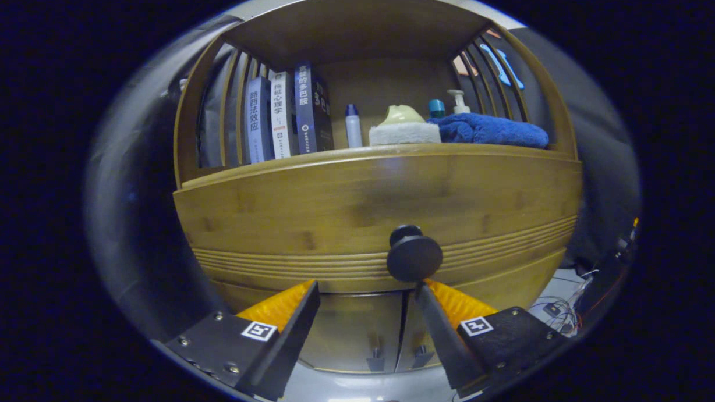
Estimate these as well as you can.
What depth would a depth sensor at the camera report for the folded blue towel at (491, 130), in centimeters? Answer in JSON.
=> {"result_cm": 16.9}
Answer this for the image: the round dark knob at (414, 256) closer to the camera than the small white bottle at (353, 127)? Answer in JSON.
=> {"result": true}
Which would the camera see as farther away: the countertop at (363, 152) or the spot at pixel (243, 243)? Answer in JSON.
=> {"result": "spot at pixel (243, 243)"}
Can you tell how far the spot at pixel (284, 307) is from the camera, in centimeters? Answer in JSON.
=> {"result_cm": 9.5}
